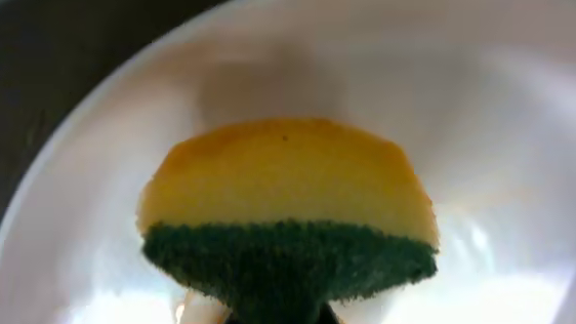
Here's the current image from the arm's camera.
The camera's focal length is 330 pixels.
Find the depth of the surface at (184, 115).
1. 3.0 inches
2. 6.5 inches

1

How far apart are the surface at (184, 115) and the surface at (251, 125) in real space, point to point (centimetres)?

1.6 centimetres

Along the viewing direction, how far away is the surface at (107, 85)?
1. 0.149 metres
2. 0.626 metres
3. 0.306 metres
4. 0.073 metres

4

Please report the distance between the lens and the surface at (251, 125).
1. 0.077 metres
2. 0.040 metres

1

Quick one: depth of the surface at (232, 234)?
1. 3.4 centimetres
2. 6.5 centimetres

2

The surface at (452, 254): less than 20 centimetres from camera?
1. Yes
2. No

1

